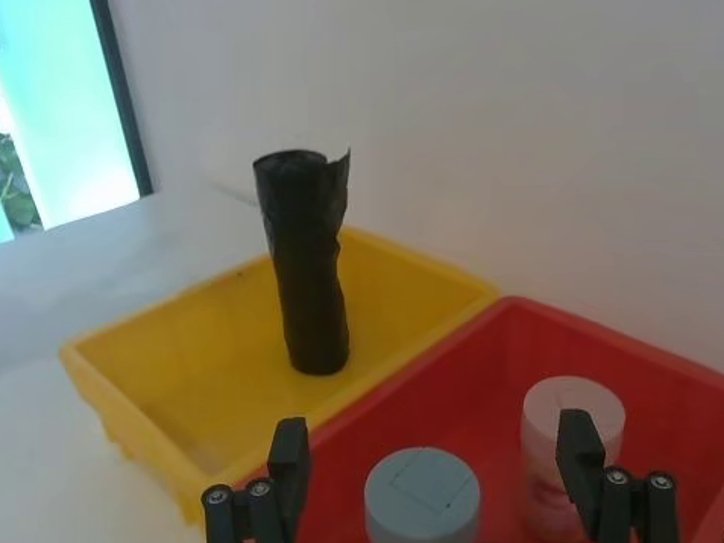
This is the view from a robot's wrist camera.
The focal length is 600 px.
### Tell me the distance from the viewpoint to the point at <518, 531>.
0.342 m.

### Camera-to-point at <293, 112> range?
0.620 m.

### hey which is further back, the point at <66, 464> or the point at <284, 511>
The point at <66, 464>.

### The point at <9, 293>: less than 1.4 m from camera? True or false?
True.

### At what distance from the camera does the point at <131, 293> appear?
0.615 m.

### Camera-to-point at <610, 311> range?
0.431 m.

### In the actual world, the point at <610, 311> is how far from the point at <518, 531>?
0.180 m.

